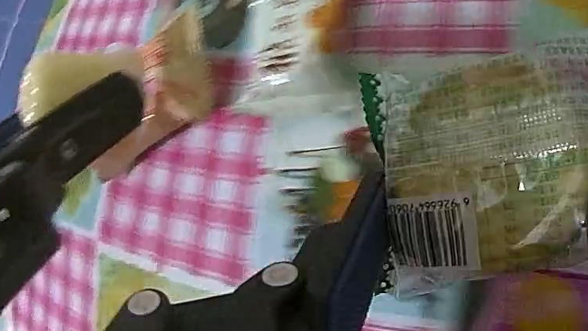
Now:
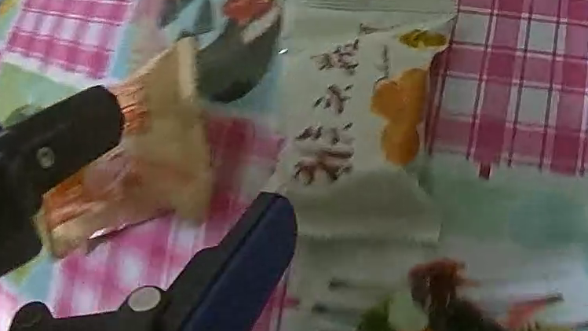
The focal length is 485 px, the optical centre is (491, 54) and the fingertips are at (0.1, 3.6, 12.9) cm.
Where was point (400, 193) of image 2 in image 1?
[325, 76]
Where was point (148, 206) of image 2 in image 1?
[169, 124]
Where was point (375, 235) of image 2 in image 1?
[313, 110]
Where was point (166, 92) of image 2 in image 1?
[180, 41]
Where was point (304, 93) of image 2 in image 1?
[267, 24]
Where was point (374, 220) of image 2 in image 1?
[312, 99]
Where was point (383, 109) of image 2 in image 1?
[315, 24]
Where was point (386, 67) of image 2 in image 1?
out of view
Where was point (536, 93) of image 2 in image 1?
[421, 5]
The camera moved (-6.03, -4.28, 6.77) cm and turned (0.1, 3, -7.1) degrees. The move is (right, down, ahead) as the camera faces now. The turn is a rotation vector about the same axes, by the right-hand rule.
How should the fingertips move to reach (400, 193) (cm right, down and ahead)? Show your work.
Match in image 1: (325, 76)
Lens distortion: small
Corrected for the turn = (325, 76) rotated by (-0.1, -3, 7.1) degrees = (295, 55)
Disparity in y = 55 - 193 = -138 px
Pixels from centre = 55 - 54 = 1 px
Depth = (focal length · move down - pixels from centre · move ahead) / disparity = (485 · (-4.28) - 1 · 6.77) / (-138) = (-2075.8 - 6.77) / (-138) = -2082.57 / (-138) = 15.1 cm
Right of the camera ≈ -2.9 cm
Down from the camera ≈ 4.5 cm
From the fingertips = (right, down, depth) - fingertips = (-2.9, 4.5, 15.1) - (0.1, 3.6, 12.9) = (-3.0, 0.9, 2.2) cm
Between the fingers? no
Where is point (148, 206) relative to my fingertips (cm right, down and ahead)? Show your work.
Match in image 1: (169, 124)
Lens distortion: too large to triangulate
Depth by eye ≈ 13.8 cm
Right of the camera ≈ -12.5 cm
Down from the camera ≈ 5.5 cm
From the fingertips = (right, down, depth) - fingertips = (-12.5, 5.5, 13.8) - (0.1, 3.6, 12.9) = (-12.6, 1.9, 0.9) cm
Between the fingers? no
